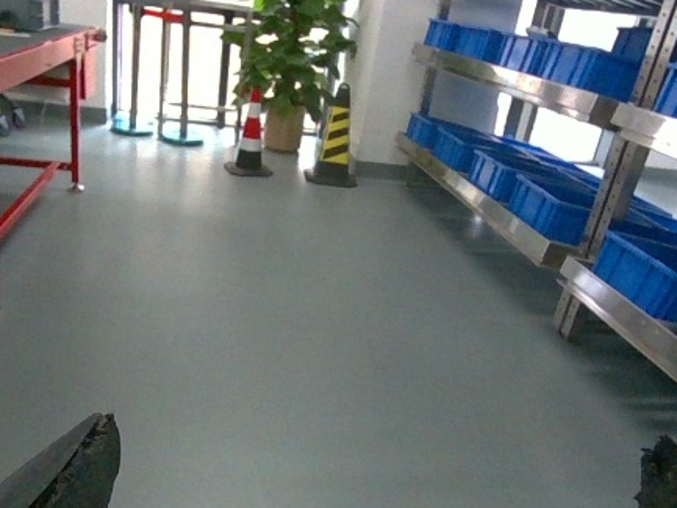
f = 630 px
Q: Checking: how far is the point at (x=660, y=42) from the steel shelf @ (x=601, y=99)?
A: 0.8 feet.
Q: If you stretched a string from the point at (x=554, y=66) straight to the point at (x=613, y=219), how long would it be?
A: 2.2 feet.
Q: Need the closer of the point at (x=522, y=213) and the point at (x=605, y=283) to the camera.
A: The point at (x=605, y=283).
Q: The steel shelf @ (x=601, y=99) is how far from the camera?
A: 7.5 feet.
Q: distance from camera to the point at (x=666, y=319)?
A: 6.6 feet.
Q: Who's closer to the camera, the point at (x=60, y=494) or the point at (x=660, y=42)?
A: The point at (x=60, y=494).
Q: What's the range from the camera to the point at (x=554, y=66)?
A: 8.5 feet.
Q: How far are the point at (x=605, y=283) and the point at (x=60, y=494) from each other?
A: 7.5 feet.
